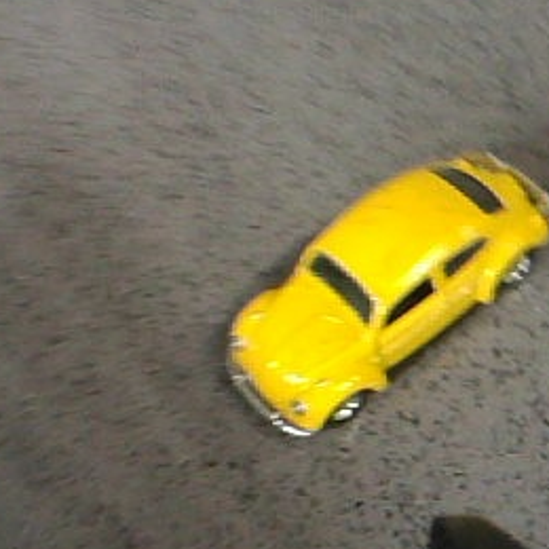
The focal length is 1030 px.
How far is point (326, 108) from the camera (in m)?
0.396
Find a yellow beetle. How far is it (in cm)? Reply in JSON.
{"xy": [425, 250], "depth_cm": 31.7}
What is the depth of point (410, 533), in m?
0.311
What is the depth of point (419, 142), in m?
0.376
